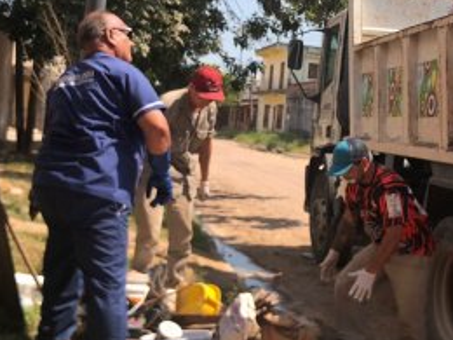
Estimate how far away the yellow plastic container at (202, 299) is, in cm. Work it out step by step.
Edges: (175, 299), (222, 299)
Real span ≈ 26.6 cm
Span in the image = 222 − 175 = 47 px
Focal length ≈ 890 px
Depth = focal length × real span / span in the image = 890 × 26.6 / 47 = 503.7 cm
